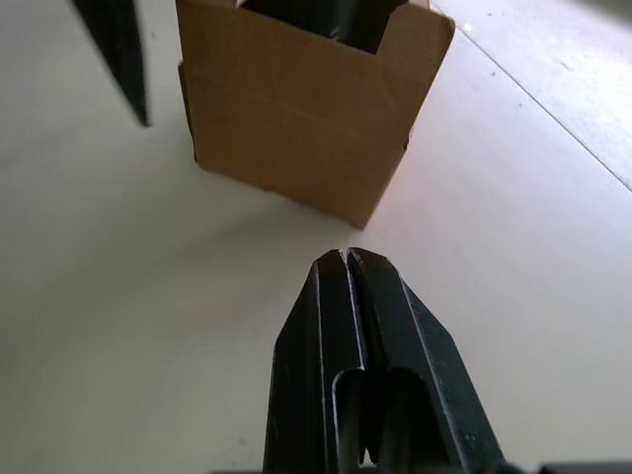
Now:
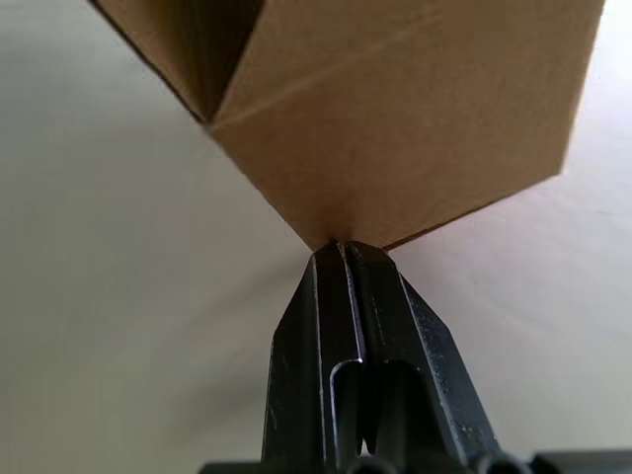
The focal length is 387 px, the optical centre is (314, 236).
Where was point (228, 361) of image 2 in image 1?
[209, 298]
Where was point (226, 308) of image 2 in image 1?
[205, 270]
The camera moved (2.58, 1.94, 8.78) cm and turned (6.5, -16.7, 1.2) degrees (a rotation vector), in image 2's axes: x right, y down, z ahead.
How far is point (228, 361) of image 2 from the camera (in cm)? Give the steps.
Match in image 1: (209, 298)
Lens distortion: small
Without the rotation = (209, 298) rotated by (-6.5, 16.7, -1.2) degrees = (325, 342)
Shift in x = 325 - 228 = 97 px
Pixels from centre = 325 - 314 = 11 px
Depth = (focal length × move right - pixels from centre × move ahead) / shift = (387 × 2.58 - 11 × 8.78) / 97 = (998.46 - 96.58) / 97 = 901.88 / 97 = 9.3 cm
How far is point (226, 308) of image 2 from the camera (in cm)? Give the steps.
Match in image 1: (205, 270)
Lens distortion: small
Without the rotation = (205, 270) rotated by (-6.5, 16.7, -1.2) degrees = (321, 314)
Shift in x = 321 - 226 = 95 px
Pixels from centre = 321 - 314 = 7 px
Depth = (focal length × move right - pixels from centre × move ahead) / shift = (387 × 2.58 - 7 × 8.78) / 95 = (998.46 - 61.46) / 95 = 937 / 95 = 9.9 cm
